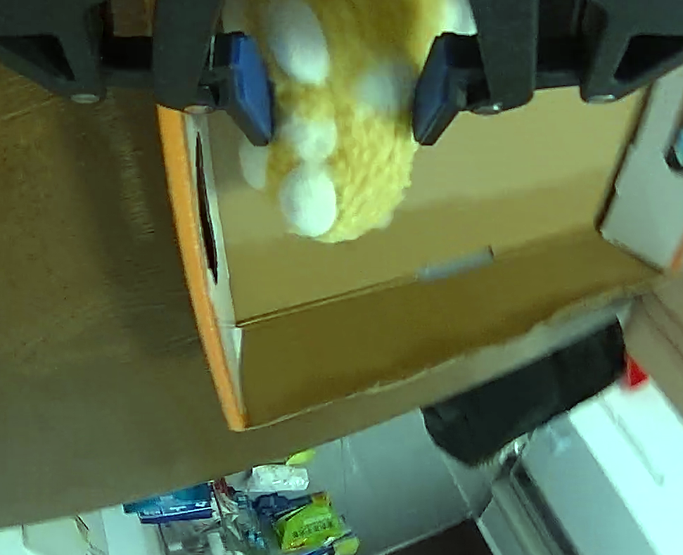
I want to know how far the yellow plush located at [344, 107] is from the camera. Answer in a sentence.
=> That's 4.9 inches.
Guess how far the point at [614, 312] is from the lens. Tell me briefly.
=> Roughly 20.1 inches.
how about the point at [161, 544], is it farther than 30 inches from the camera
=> yes
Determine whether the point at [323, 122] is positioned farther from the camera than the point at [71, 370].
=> no
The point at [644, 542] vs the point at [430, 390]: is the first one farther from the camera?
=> yes
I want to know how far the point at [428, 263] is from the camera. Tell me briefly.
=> 12.7 inches.
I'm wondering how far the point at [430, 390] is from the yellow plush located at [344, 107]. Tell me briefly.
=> approx 14.4 inches
